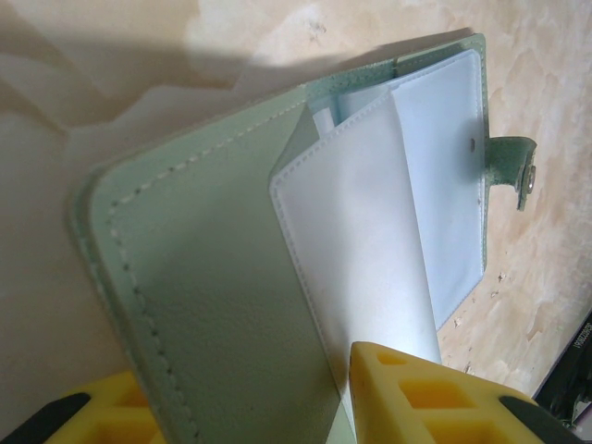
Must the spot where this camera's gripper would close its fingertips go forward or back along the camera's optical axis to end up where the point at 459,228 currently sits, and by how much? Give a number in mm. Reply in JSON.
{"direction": "forward", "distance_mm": 45}

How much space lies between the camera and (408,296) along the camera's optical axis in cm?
11.1

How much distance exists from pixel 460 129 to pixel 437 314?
2.76 inches

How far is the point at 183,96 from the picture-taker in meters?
0.07

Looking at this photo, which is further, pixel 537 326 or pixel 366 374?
pixel 537 326

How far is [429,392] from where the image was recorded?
0.232 feet

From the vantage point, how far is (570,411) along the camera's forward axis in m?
0.35

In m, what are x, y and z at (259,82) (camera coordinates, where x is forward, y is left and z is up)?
(0.084, 0.007, 0.033)

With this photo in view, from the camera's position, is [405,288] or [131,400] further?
[405,288]

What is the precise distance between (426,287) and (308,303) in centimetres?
5.8

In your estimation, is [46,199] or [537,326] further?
[537,326]

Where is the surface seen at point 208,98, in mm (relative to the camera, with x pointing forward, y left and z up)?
(77, 17, 27)

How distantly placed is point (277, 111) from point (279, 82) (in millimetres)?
21

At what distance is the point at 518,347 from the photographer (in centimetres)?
24.1

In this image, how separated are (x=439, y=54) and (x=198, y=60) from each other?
80mm

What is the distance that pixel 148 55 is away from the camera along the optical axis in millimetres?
68

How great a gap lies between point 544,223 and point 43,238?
0.857 ft

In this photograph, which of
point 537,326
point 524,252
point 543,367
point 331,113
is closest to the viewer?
point 331,113

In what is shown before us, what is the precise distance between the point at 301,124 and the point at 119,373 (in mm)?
62

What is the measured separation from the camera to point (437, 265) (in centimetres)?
13.3

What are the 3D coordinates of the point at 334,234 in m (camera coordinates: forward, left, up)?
(0.084, -0.010, -0.002)

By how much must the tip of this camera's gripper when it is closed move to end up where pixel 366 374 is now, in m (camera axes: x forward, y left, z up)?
(-0.019, -0.015, 0.004)

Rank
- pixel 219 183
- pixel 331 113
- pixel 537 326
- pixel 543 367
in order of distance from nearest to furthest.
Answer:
pixel 219 183, pixel 331 113, pixel 537 326, pixel 543 367

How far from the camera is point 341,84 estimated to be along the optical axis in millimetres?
88

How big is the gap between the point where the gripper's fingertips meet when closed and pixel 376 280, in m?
0.03

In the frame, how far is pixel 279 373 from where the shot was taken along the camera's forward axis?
0.07 metres

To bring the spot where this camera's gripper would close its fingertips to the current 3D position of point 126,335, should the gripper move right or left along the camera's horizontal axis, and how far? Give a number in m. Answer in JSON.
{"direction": "left", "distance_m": 0.024}
